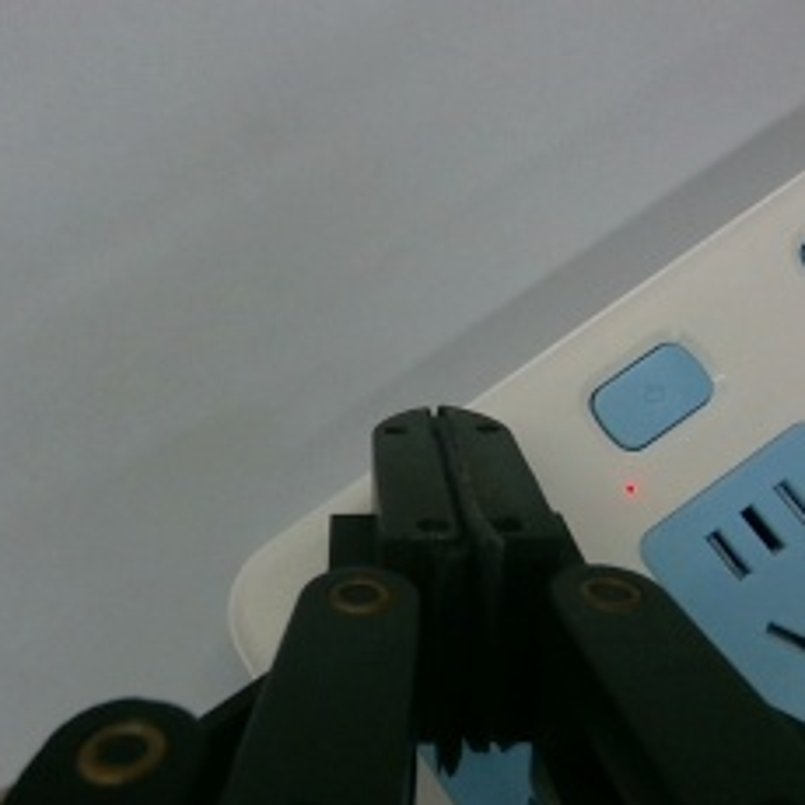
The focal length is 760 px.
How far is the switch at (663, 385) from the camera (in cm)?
12.2
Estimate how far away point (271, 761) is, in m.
0.052
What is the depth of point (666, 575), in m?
0.111
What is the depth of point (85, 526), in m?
0.151
